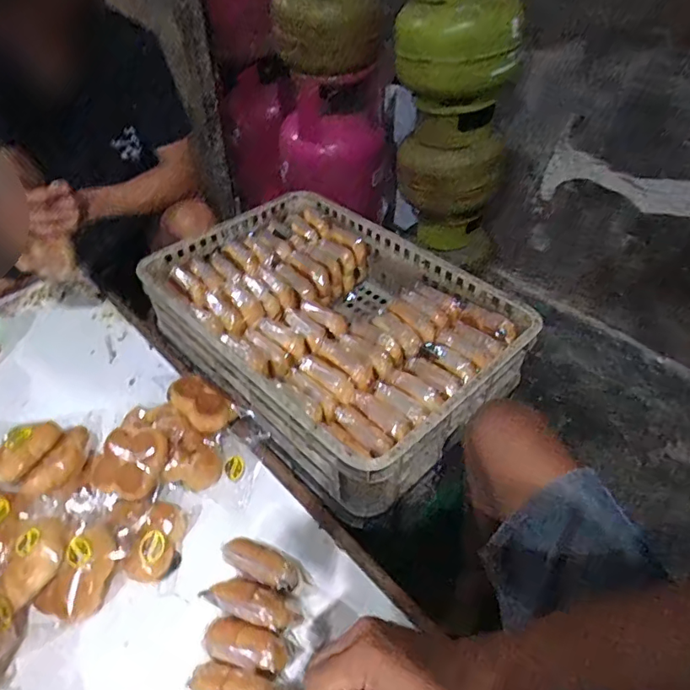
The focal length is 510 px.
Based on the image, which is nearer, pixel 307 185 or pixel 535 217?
pixel 535 217

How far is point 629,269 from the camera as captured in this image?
1185 millimetres

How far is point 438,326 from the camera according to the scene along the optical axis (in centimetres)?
83.1

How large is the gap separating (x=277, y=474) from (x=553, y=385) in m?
0.70

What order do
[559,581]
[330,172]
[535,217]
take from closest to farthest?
[559,581] < [535,217] < [330,172]

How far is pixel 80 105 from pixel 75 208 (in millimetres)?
271

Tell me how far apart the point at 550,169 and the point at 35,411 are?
1139 mm

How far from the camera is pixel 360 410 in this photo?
722 millimetres

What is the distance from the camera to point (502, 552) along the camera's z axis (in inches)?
21.25

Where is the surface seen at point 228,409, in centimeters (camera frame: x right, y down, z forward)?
(-17.9, 9.9, 78.0)

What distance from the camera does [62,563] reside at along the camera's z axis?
2.107ft

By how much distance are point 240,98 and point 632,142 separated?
96.8cm

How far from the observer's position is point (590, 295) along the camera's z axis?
127.0 centimetres

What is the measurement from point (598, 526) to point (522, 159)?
90.4cm

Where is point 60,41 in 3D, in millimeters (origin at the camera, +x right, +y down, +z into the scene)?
(-499, -532, 892)

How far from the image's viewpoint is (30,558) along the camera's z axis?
0.63 m

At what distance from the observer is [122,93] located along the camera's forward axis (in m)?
0.95

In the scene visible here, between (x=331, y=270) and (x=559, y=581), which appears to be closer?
(x=559, y=581)

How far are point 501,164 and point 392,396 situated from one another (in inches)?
26.97

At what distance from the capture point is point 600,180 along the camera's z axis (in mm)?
1083

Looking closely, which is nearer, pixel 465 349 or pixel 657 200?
pixel 465 349

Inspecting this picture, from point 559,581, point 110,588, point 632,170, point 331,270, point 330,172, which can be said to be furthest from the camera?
point 330,172

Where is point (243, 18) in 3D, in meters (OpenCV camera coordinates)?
(-0.237, -0.762, 1.185)
